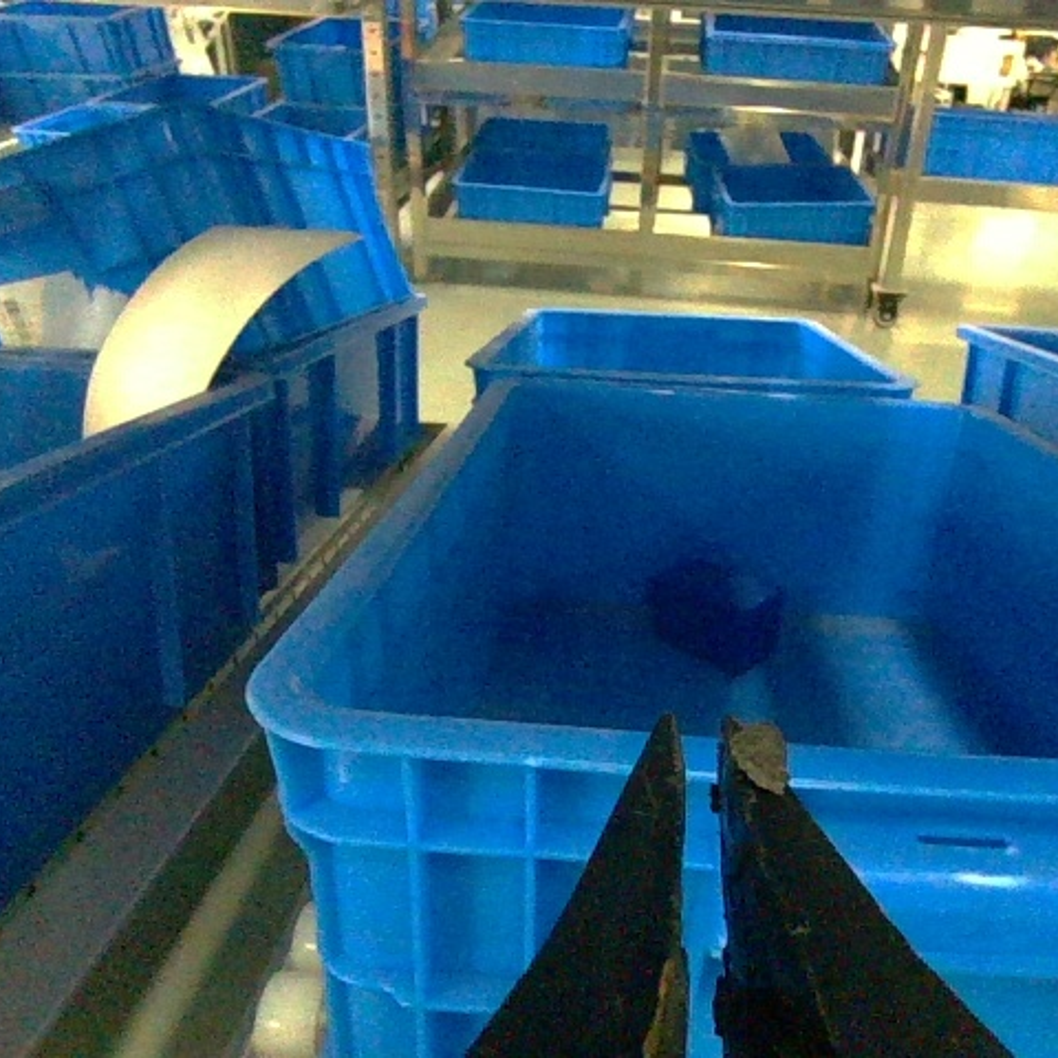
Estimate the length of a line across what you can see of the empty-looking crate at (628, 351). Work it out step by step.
Actual size ≈ 32.0 cm
Endpoints: (483, 349), (867, 355)
Apparent size = √((867 − 483)² + (355 − 349)²) = 384 px
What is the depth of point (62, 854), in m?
0.377
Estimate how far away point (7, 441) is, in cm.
54.0
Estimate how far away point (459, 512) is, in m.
0.391
